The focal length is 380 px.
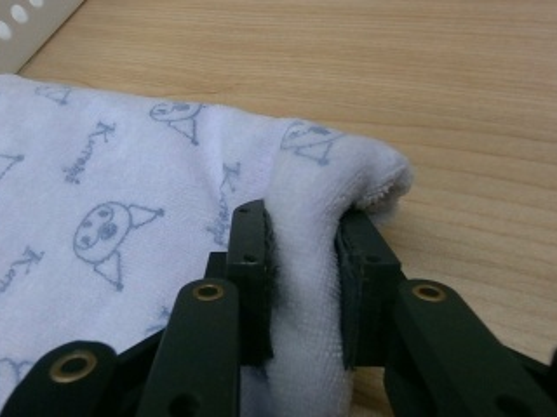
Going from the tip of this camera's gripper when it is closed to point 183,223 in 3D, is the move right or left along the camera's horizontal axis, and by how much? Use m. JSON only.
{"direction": "left", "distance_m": 0.029}

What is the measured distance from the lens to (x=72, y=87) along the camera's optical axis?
0.145m

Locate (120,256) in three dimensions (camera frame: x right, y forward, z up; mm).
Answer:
(-41, 98, -13)

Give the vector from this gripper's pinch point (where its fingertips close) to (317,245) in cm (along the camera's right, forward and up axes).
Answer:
(0.5, -3.0, -0.2)

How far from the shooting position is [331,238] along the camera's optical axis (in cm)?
8.5

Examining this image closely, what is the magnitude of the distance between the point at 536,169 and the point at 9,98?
7.47 inches

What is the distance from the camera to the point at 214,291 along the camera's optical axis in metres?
0.069

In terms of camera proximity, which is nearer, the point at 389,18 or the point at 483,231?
the point at 483,231

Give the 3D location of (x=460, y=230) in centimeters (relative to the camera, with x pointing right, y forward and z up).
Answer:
(5.4, 11.5, -0.6)

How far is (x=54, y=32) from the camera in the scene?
232 millimetres

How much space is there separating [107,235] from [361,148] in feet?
0.231

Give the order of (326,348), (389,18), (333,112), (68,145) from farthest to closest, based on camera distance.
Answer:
(389,18), (333,112), (68,145), (326,348)

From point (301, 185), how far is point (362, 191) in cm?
1.5

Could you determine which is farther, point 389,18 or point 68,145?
point 389,18

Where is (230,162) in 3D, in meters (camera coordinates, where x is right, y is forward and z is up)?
(-0.013, 0.104, 0.013)

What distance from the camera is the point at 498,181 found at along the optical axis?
0.120 m

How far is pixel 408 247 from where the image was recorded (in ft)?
0.379

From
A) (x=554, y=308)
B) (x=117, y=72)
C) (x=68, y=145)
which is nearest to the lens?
(x=554, y=308)

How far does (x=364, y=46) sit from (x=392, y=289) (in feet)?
0.421

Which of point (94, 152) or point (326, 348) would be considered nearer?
point (326, 348)

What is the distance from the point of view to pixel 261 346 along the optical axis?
0.248 feet

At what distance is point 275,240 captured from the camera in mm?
87

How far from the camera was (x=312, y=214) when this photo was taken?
0.084 m

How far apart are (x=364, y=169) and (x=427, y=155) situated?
5.3 centimetres

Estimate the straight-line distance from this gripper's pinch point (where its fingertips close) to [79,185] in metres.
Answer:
0.067

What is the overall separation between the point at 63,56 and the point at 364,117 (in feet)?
0.607

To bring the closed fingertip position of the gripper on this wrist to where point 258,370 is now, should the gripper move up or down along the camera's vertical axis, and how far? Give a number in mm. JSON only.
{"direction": "down", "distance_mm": 27}
